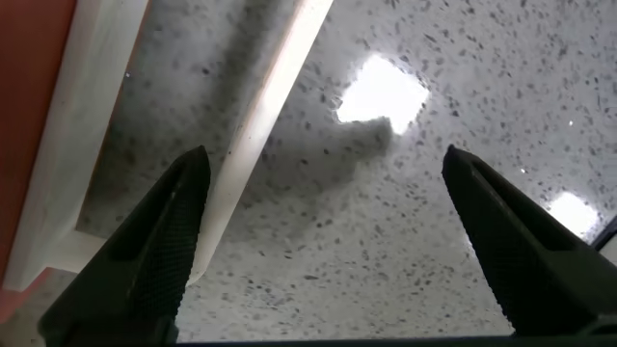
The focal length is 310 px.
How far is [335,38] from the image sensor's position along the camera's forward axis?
13.0 centimetres

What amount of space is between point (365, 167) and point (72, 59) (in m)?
0.126

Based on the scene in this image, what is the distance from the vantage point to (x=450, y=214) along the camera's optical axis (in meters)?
0.171

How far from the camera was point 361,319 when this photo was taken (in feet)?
0.612

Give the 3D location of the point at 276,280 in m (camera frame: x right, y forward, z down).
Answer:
(-0.014, 0.167, 0.058)

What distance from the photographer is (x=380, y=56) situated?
0.136 m

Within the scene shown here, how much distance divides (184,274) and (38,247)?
2.97 inches

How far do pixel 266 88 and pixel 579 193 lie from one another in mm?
191

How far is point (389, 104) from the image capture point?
0.473 feet

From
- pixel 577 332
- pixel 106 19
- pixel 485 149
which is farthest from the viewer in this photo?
pixel 485 149

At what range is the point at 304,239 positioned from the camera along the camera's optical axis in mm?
161

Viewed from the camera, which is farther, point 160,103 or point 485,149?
point 485,149

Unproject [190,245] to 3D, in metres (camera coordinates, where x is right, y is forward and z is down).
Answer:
(-0.037, 0.102, 0.024)

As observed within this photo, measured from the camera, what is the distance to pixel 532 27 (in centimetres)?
14.2

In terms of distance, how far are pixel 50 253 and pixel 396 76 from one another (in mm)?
171

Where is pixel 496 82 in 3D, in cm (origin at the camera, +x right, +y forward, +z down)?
(9.4, 14.9, -4.3)

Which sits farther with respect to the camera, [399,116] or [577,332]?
[399,116]

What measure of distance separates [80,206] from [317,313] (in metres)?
0.133

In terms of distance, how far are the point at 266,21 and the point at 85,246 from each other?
125 mm

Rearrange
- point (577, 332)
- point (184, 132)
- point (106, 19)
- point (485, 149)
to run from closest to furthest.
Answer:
point (577, 332) → point (106, 19) → point (184, 132) → point (485, 149)

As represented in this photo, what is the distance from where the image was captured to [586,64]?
15.3 cm

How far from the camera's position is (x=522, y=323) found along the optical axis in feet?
0.259

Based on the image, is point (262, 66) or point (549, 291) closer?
point (549, 291)
